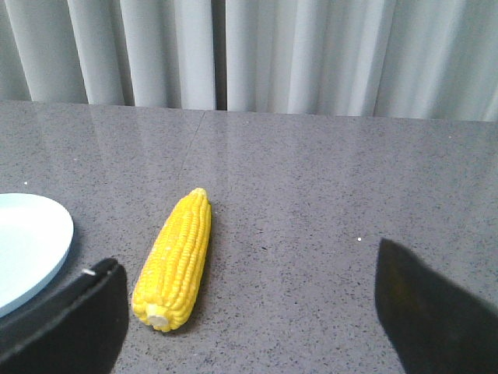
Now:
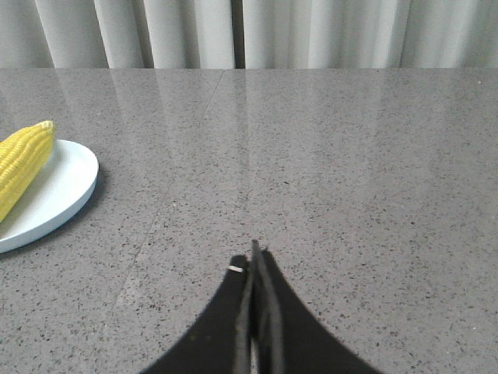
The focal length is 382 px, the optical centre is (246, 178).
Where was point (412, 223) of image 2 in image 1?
hidden
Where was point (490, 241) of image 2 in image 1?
hidden
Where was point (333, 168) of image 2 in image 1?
[310, 232]
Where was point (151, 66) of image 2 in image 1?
[131, 104]
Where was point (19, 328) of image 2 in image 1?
out of view
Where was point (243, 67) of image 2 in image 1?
[224, 109]
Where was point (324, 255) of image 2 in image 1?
[299, 337]
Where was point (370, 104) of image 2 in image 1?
[347, 157]
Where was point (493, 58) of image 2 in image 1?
[464, 110]
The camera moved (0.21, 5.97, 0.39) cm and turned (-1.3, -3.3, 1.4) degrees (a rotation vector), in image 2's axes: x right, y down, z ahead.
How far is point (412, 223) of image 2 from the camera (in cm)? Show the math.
Same point in image 1: hidden, so can't triangulate
Depth ≈ 34.5 cm
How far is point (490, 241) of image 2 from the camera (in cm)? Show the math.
Same point in image 1: hidden, so can't triangulate
Depth ≈ 32.3 cm
